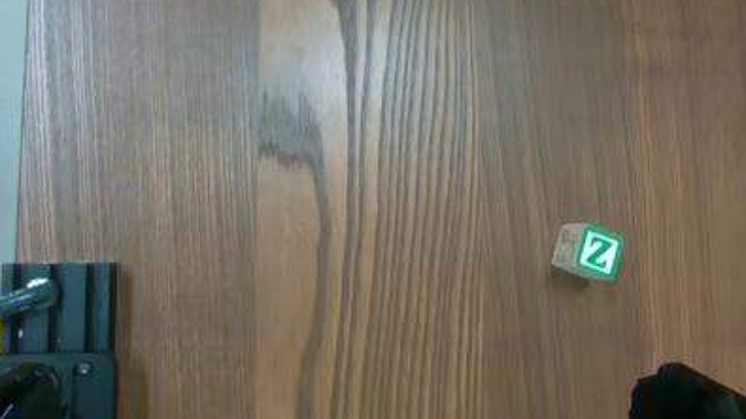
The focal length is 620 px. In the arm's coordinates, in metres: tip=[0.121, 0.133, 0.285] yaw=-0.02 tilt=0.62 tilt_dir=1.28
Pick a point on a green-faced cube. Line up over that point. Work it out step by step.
Green-faced cube: at (588, 251)
Going straight down, the gripper lands at: (265, 296)
Offset right in the image ≈ 0.205 m
Offset up in the image ≈ 0.029 m
Image right, in the arm's axes = (cos(yaw), sin(yaw)) = (cos(-0.02), sin(-0.02)) = (1.000, -0.020)
Image up, in the arm's axes = (-sin(yaw), cos(yaw)) = (0.020, 1.000)
Move = offset right * image right + offset up * image up = 0.205 * (1.000, -0.020) + 0.029 * (0.020, 1.000) = (0.206, 0.025) m
Goal = tip + move = (0.121, 0.133) + (0.206, 0.025) = (0.327, 0.158) m
Distance to move = sqrt(0.206^2 + 0.025^2) = 0.208 m
Lined up already (within 0.02 m)? 0.208 >= 0.02, so no
